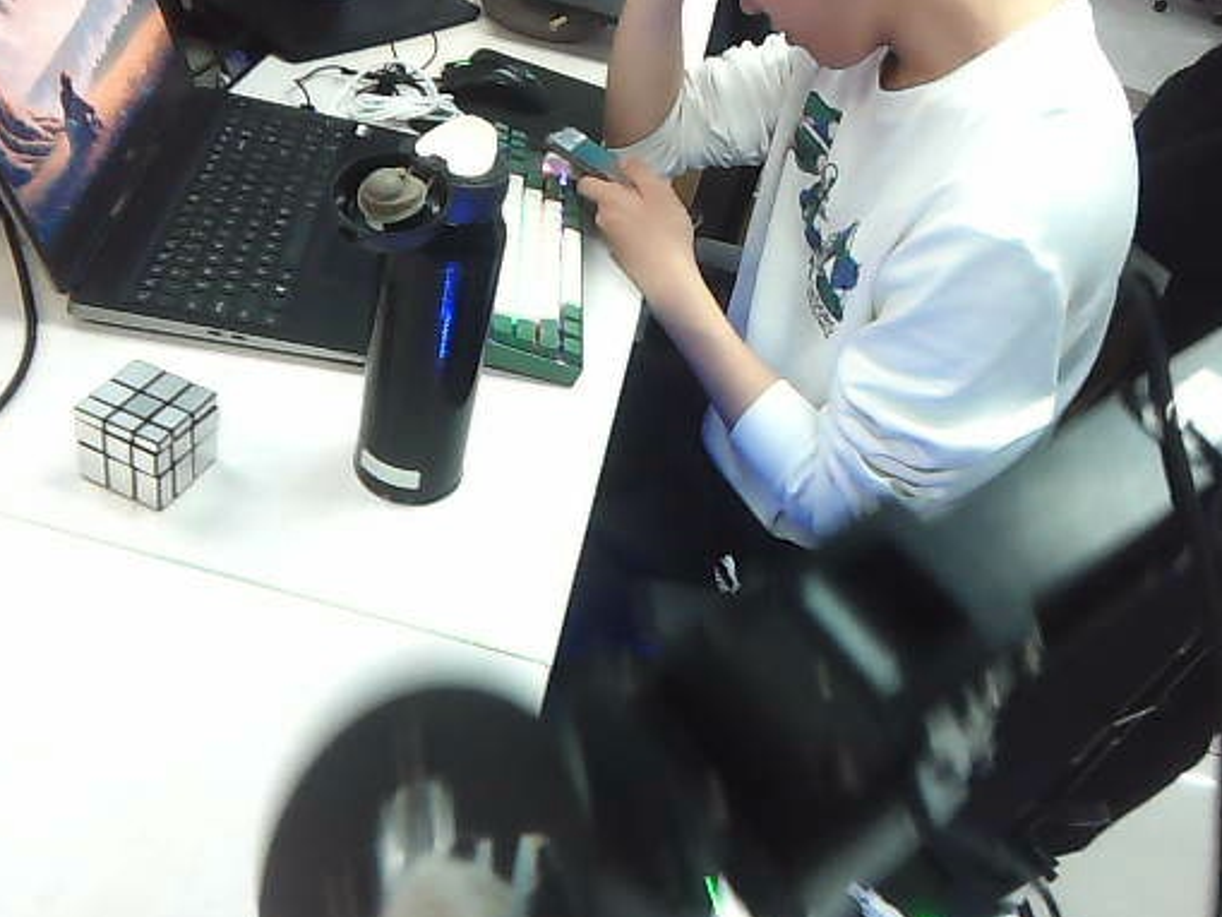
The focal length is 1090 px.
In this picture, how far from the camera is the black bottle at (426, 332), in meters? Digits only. 0.650
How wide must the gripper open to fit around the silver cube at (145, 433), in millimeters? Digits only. 89
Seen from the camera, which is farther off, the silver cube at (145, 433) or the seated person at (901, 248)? seated person
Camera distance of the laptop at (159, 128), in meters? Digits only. 0.974
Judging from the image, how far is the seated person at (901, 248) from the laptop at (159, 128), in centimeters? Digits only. 65.2
